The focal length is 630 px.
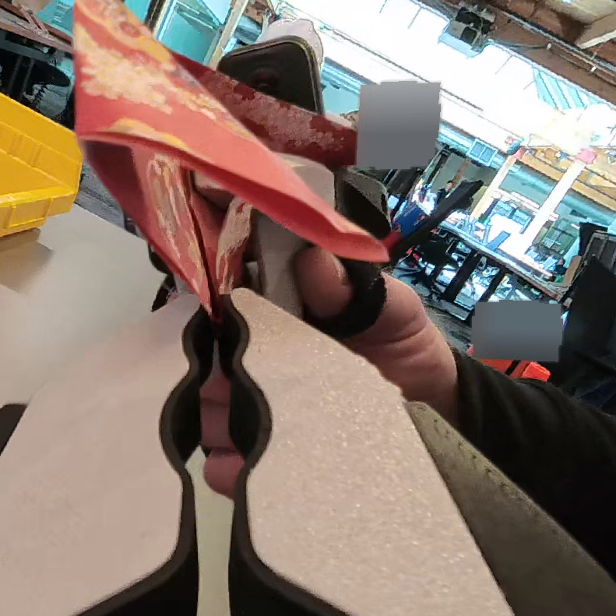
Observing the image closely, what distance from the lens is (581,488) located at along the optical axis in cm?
36.0

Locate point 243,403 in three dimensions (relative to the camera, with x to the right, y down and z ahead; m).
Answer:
(-0.011, 0.016, 0.099)

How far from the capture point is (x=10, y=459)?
0.078 metres

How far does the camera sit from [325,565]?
0.228 feet

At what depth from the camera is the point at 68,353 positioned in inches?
17.22

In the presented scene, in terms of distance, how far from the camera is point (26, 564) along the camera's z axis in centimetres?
6.4

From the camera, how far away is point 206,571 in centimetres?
31.2

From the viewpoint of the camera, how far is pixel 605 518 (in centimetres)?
36.2

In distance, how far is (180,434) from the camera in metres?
0.094

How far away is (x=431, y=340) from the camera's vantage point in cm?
31.0
